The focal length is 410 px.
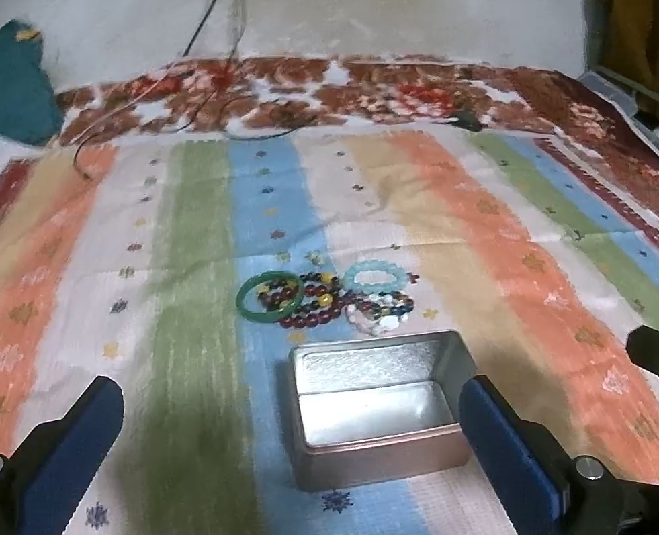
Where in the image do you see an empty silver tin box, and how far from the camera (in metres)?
(375, 411), 0.338 metres

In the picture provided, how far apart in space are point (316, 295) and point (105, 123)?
702 millimetres

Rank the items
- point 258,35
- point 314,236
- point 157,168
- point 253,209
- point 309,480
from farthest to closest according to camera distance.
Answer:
1. point 258,35
2. point 157,168
3. point 253,209
4. point 314,236
5. point 309,480

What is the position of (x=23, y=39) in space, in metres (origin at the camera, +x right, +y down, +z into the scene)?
(-0.805, -0.624, 0.757)

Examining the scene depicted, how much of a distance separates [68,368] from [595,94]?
1503mm

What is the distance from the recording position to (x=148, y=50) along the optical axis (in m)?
0.924

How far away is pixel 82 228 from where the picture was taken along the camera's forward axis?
516mm

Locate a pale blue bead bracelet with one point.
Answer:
[373, 277]

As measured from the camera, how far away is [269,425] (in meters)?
0.321

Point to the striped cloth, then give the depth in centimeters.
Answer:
[520,240], 56.0 centimeters

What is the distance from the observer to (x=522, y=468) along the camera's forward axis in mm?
75

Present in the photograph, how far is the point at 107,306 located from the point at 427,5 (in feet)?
3.689

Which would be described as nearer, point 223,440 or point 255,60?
point 223,440

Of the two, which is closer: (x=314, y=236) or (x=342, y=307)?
(x=342, y=307)

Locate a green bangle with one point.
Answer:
(269, 297)

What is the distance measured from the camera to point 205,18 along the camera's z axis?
0.910 meters

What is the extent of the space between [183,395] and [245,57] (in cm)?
95.7

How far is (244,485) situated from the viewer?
275 mm

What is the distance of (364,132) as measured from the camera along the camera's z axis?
2.708ft

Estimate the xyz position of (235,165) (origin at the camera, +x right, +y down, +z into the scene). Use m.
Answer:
(-0.158, -0.174, 0.676)

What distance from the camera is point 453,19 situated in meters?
1.032
